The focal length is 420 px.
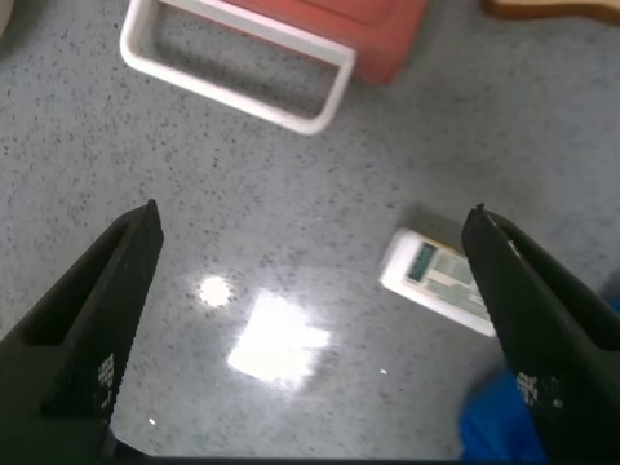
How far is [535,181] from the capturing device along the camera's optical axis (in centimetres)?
30.3

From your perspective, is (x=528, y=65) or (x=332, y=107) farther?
(x=528, y=65)

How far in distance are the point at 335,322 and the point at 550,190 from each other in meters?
0.179

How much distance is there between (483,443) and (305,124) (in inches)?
9.36

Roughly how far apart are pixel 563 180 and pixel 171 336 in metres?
0.313

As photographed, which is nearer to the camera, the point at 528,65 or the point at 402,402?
the point at 528,65

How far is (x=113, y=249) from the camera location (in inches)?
3.58

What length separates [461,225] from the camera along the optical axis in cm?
30.9

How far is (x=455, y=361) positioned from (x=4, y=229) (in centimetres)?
37.6

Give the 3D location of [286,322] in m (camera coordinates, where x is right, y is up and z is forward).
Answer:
(-0.019, -0.070, 0.325)

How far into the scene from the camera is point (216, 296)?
32.6cm

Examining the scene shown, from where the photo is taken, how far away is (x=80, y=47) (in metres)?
0.310

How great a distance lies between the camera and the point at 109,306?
0.081 metres

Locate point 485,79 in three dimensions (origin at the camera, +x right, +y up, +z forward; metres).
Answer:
(0.120, 0.105, 0.298)

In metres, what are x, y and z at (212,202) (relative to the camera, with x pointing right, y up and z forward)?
(-0.075, 0.023, 0.317)

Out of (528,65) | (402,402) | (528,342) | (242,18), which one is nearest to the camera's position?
(528,342)

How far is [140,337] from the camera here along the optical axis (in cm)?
33.4

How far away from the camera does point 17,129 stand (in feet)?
1.049

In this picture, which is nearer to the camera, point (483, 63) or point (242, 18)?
point (242, 18)

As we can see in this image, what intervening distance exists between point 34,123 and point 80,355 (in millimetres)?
326

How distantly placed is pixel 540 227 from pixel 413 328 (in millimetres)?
114

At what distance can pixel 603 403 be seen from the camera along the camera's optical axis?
0.228ft

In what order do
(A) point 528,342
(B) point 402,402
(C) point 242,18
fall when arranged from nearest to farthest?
1. (A) point 528,342
2. (C) point 242,18
3. (B) point 402,402
